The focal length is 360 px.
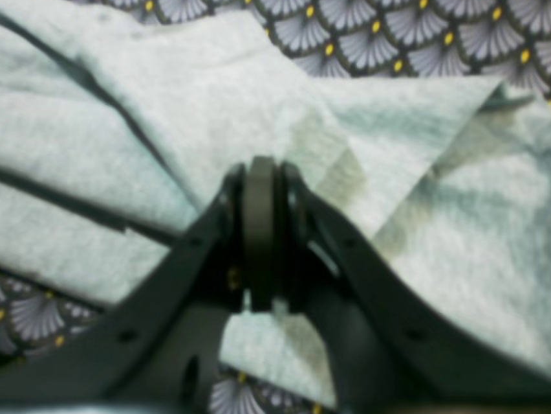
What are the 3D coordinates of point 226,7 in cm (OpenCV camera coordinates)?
(-2.8, -11.3, 20.2)

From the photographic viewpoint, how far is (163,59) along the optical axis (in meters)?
0.17

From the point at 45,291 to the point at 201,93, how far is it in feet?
0.43

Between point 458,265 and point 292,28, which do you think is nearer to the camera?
point 458,265

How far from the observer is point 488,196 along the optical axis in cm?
14.1

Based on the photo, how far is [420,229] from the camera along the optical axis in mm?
150

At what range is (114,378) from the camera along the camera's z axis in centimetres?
4.9

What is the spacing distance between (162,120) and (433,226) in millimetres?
126

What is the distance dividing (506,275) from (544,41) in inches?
4.82

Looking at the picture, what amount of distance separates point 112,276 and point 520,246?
179mm

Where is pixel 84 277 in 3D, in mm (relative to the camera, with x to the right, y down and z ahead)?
(-94, 35, 173)

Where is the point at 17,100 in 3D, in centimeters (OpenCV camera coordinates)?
(-14.5, -6.0, 19.9)

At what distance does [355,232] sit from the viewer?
0.09m

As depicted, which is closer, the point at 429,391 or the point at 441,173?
the point at 429,391

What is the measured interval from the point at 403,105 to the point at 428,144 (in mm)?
19

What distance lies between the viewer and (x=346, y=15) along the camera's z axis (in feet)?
0.63

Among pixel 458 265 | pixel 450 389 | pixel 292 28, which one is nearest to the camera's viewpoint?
pixel 450 389

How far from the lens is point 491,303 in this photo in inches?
5.35

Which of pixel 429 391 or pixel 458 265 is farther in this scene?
pixel 458 265

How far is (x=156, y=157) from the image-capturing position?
0.17 metres

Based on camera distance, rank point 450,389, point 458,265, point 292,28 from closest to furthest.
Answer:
point 450,389 < point 458,265 < point 292,28

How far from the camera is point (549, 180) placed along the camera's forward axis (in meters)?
0.13

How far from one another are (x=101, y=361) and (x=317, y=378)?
0.12 metres
